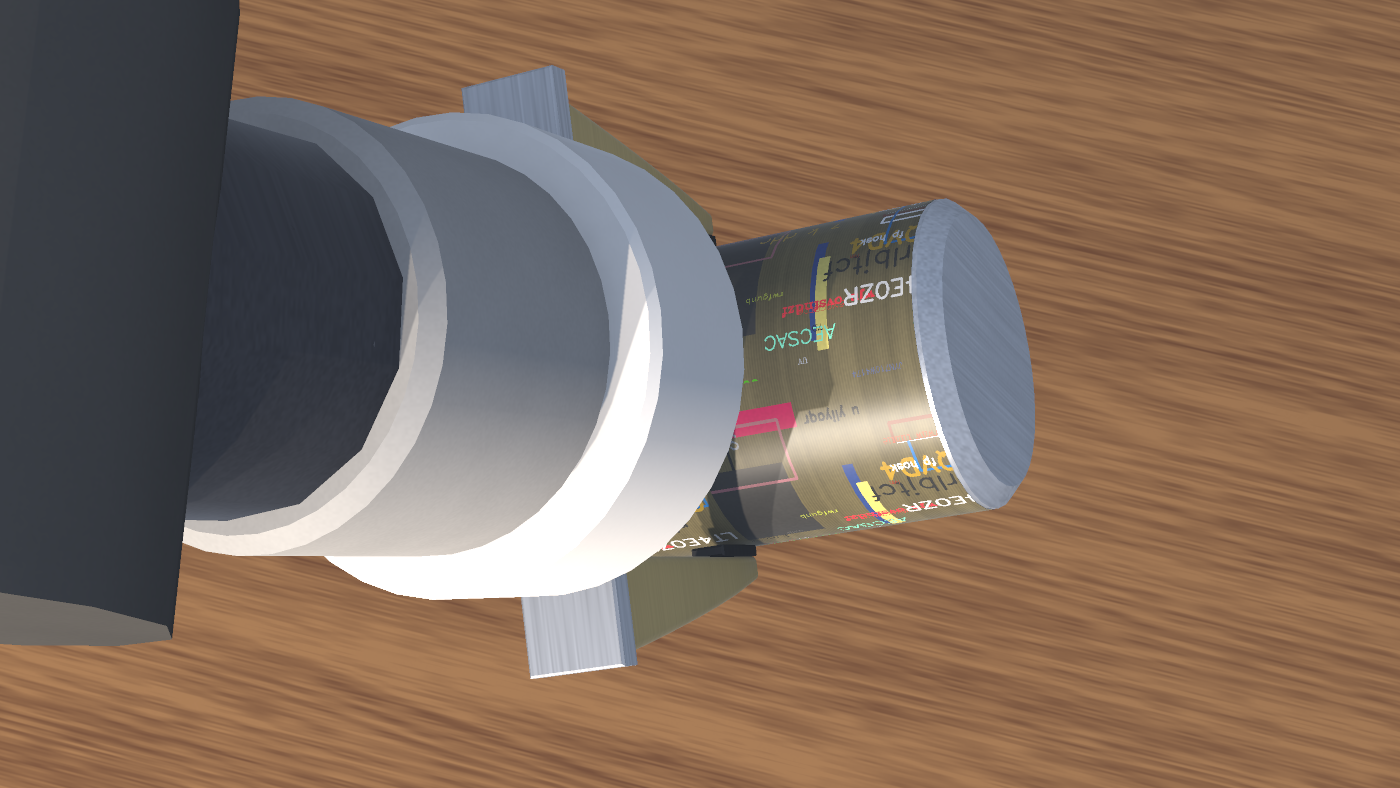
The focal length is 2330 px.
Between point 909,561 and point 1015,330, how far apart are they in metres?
0.178

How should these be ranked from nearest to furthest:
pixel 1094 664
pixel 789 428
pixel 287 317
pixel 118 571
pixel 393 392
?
1. pixel 118 571
2. pixel 287 317
3. pixel 393 392
4. pixel 789 428
5. pixel 1094 664

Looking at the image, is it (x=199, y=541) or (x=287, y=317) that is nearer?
(x=287, y=317)

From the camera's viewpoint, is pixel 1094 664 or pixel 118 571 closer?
pixel 118 571

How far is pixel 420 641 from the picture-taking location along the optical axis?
0.672 metres

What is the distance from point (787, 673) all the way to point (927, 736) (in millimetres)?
44

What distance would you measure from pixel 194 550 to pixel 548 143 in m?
0.322

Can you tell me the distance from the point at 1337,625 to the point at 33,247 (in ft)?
1.604

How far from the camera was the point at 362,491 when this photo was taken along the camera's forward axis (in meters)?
0.339

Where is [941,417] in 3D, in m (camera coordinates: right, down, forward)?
(0.048, 0.005, 0.461)

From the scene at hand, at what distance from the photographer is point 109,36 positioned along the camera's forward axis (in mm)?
266

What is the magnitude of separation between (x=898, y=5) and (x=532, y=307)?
37.4 cm

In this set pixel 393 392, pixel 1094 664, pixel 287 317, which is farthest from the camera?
pixel 1094 664

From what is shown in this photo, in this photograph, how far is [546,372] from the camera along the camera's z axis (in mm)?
364

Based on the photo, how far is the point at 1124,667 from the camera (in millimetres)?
664

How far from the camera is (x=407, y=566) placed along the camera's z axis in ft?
1.313

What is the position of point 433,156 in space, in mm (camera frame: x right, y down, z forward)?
(-41, -37, 358)

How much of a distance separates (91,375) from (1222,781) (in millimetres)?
465

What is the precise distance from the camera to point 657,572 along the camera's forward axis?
0.453 metres

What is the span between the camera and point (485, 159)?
0.386 m

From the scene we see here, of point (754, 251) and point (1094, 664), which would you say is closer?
point (754, 251)

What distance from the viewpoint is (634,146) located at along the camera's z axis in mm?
701

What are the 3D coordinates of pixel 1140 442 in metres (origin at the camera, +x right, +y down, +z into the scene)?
(0.128, 0.014, 0.678)
